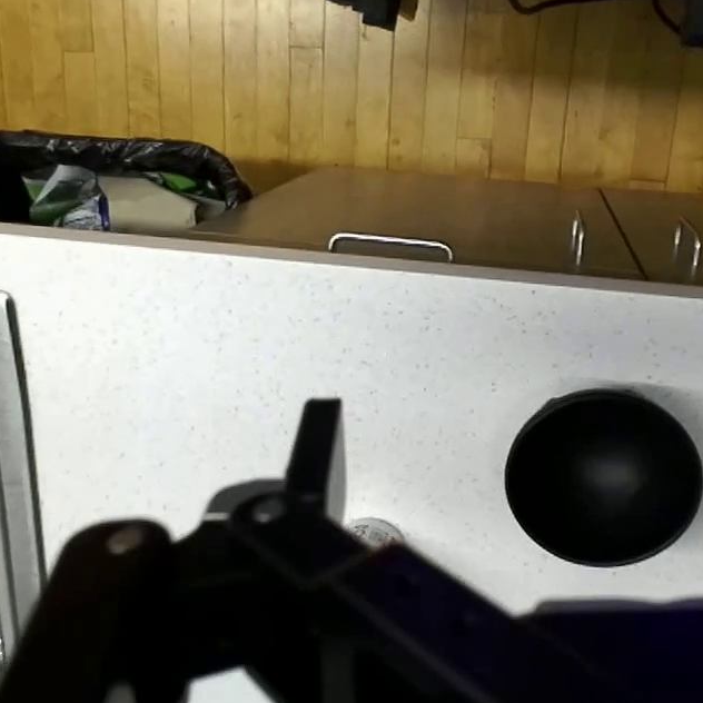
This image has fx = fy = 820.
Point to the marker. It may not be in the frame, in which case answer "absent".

absent

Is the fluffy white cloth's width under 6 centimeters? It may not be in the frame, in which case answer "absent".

absent

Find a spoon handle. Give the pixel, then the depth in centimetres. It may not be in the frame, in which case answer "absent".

absent

